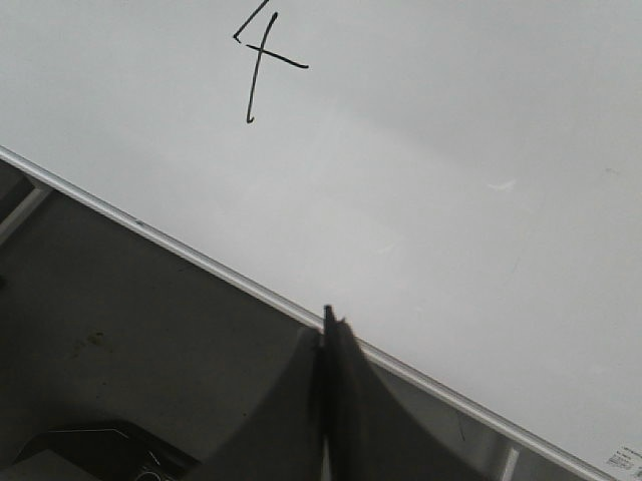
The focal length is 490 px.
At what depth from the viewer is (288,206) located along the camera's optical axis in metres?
0.45

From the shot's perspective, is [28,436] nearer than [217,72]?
No

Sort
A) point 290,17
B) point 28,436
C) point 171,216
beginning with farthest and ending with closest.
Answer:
point 28,436 > point 171,216 > point 290,17

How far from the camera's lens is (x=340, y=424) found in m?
0.08

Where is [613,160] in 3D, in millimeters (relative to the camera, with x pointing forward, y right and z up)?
(328, 191, 46)

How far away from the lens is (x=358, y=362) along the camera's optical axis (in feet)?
0.31

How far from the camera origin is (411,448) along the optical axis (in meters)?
0.07

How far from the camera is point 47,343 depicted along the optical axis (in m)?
1.09

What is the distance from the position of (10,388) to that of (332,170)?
994 millimetres

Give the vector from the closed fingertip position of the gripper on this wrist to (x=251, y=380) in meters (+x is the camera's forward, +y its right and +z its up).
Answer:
(0.957, -0.161, -0.297)

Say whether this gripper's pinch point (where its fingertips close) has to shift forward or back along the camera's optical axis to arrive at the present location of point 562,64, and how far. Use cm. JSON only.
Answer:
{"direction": "forward", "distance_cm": 19.8}

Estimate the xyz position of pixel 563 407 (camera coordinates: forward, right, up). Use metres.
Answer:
(0.421, 0.203, -0.151)

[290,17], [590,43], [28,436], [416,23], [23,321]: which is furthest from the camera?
[23,321]

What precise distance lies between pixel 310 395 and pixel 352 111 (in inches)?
12.94

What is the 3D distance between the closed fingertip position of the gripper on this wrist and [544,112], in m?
0.28

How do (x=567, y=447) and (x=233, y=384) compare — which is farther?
(x=233, y=384)

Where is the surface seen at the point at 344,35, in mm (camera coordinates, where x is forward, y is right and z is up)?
(366, 15, 144)

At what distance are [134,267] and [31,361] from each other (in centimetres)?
28.7

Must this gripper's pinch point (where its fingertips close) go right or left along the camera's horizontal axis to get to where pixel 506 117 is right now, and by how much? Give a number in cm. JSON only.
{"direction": "right", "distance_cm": 12.5}

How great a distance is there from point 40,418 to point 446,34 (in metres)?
1.09

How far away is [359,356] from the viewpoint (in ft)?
0.32

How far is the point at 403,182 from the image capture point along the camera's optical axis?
1.298ft

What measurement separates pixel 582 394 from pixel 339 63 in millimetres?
333

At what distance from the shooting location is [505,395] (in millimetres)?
439

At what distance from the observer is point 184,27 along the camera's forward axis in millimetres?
415

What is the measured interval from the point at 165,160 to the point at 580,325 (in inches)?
15.53

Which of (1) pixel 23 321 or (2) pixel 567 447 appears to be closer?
(2) pixel 567 447
